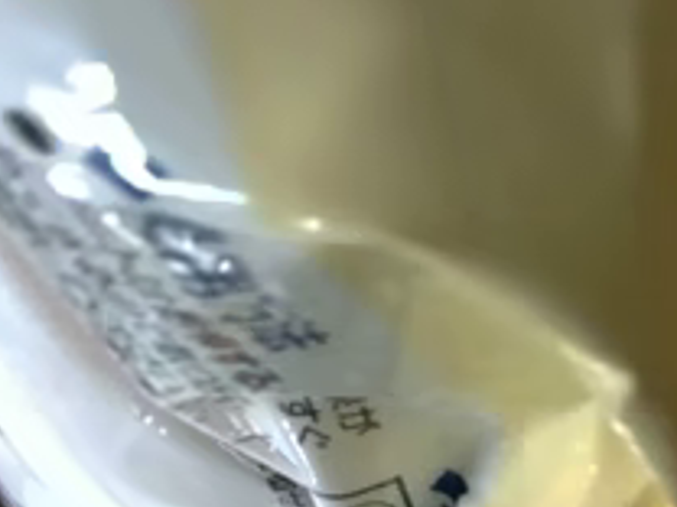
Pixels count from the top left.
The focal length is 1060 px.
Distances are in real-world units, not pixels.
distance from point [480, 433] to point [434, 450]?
0.4cm
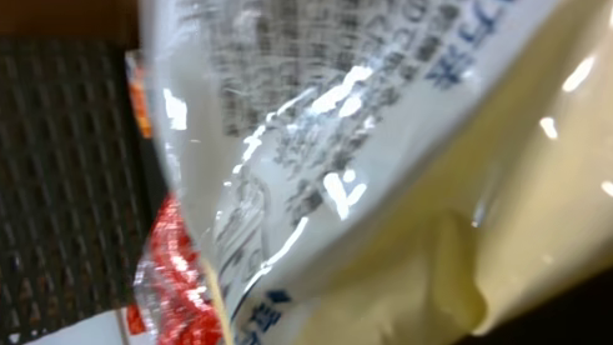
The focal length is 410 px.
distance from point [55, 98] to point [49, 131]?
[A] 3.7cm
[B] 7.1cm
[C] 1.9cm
A
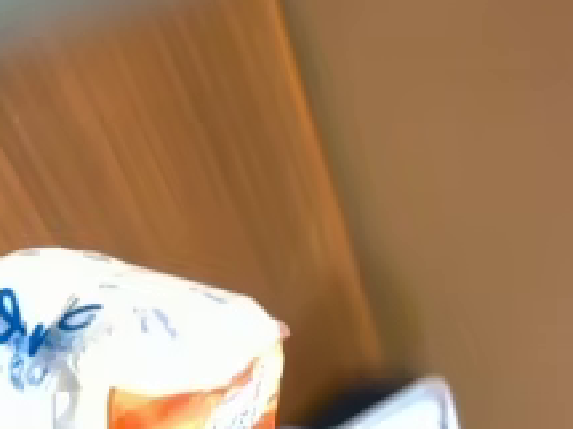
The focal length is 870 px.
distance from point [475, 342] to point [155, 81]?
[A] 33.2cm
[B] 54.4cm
A
